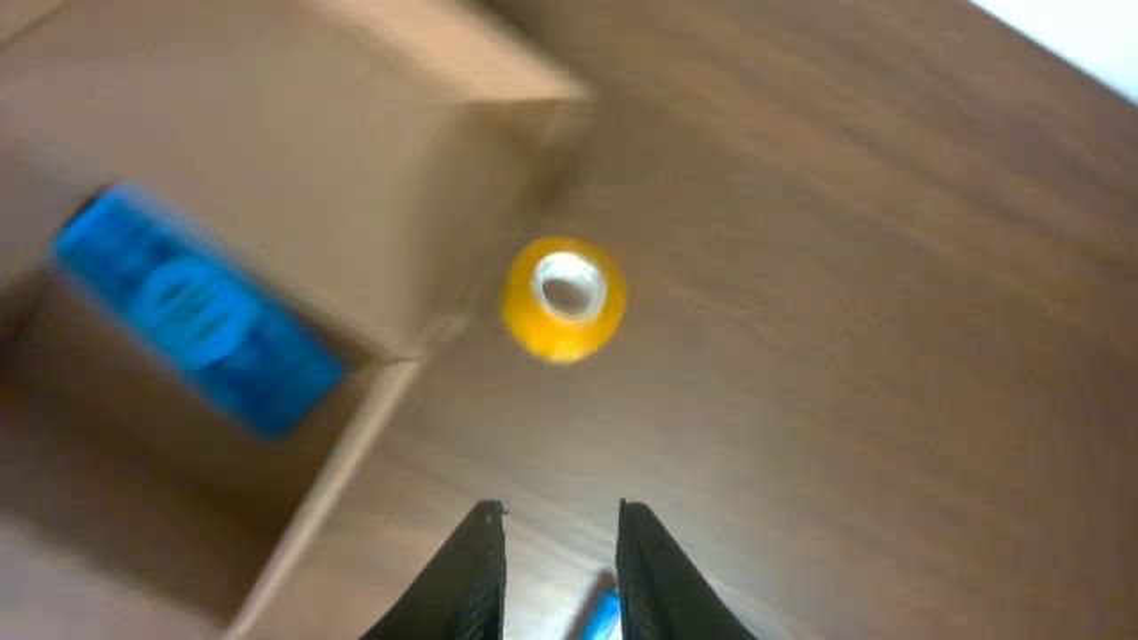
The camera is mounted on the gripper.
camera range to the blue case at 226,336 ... 29.4 cm.
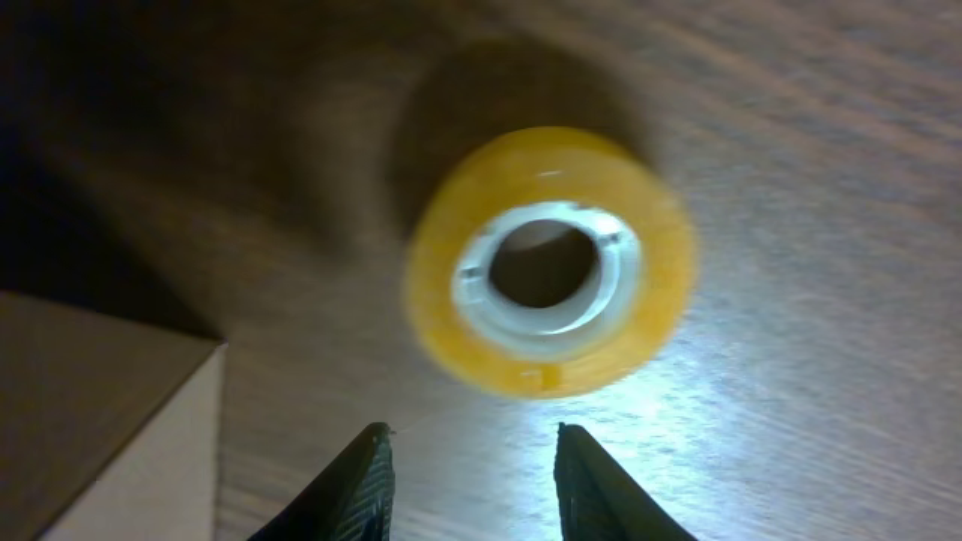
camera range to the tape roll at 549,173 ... 9.5 cm.
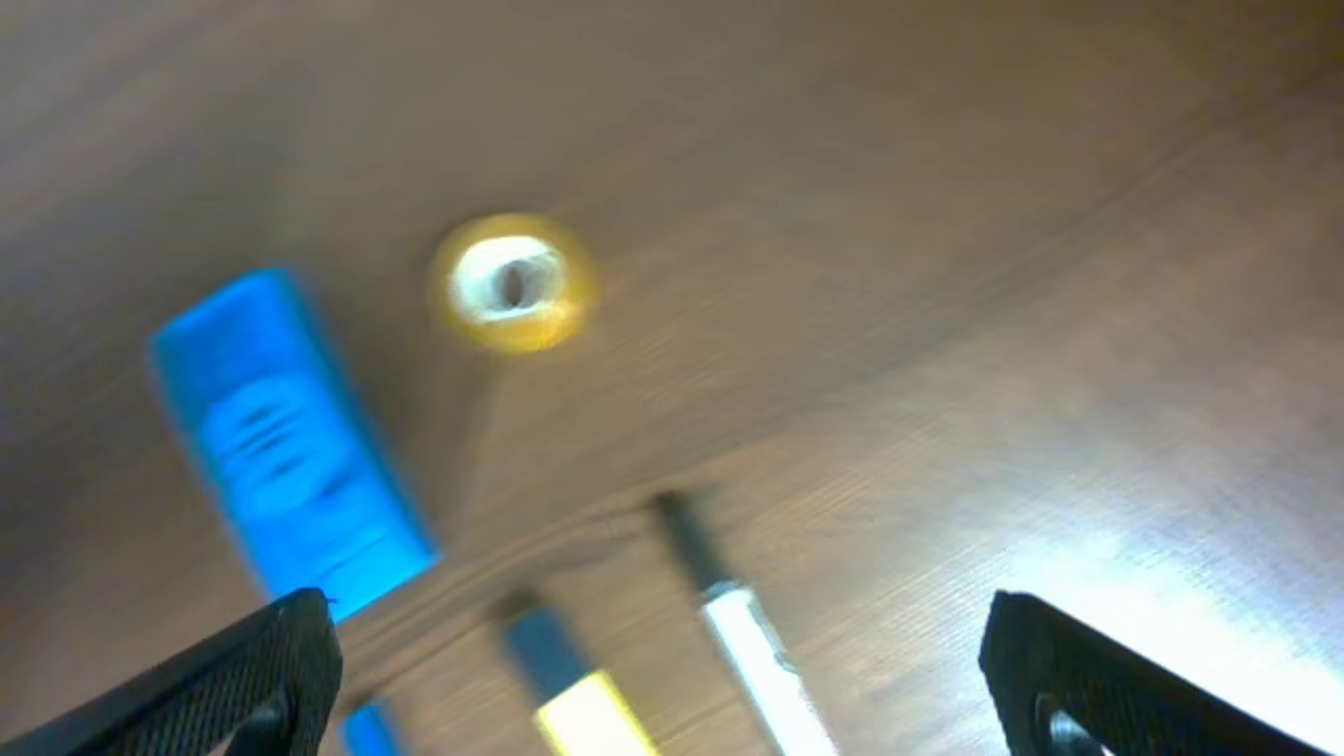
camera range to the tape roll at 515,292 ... 29.6 cm.
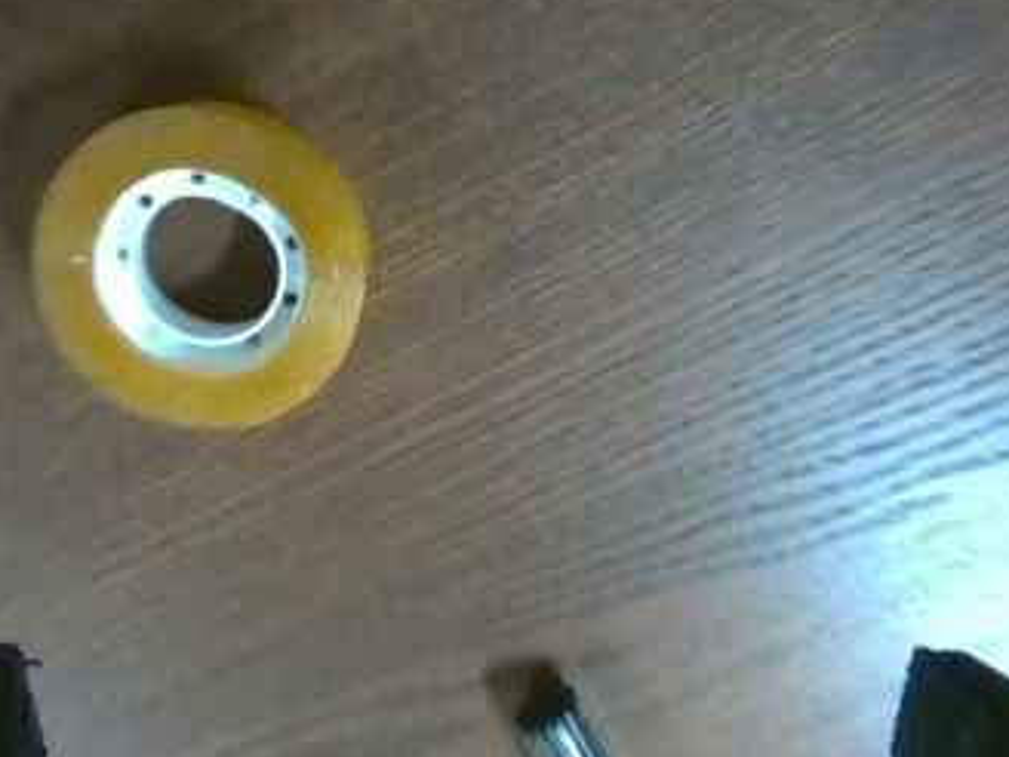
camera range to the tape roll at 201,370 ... 17.4 cm.
